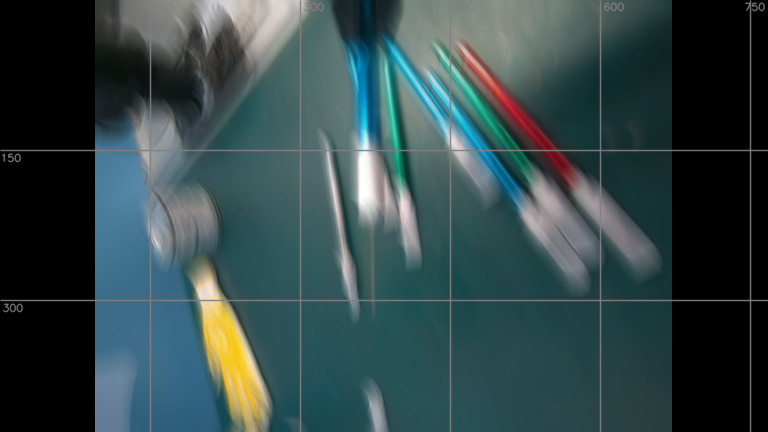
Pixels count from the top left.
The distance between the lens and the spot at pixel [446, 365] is 8.0 inches.
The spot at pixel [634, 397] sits 5.9 inches from the camera.
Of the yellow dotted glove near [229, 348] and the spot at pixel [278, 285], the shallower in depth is the spot at pixel [278, 285].
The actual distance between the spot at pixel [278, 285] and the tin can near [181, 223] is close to 6.1 inches.
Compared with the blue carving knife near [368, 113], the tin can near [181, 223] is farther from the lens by 9.5 inches.
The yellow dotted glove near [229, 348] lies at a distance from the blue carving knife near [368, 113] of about 16.3 inches.
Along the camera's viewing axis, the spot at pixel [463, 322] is 7.5 inches out.
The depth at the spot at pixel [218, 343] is 15.1 inches.
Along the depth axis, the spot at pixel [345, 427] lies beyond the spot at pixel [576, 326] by 4.4 inches.
